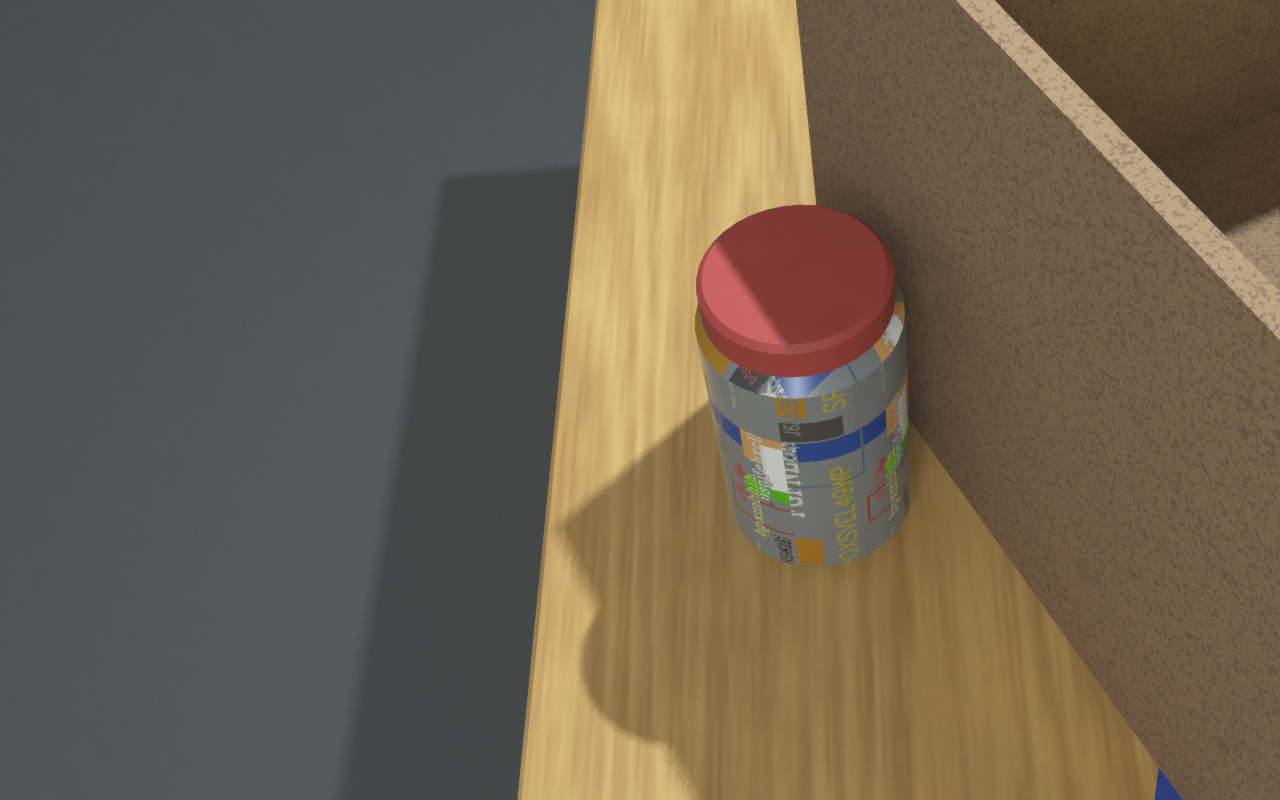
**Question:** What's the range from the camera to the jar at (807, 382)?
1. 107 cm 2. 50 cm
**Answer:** 2

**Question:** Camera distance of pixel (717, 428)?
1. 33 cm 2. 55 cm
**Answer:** 2

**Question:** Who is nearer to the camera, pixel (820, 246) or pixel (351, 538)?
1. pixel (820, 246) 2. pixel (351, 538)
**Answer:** 1

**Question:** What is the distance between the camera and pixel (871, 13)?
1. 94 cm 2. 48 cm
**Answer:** 2

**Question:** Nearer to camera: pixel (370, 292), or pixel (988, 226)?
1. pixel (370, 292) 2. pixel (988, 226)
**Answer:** 2

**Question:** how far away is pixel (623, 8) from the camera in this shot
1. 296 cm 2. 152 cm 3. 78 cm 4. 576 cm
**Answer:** 3

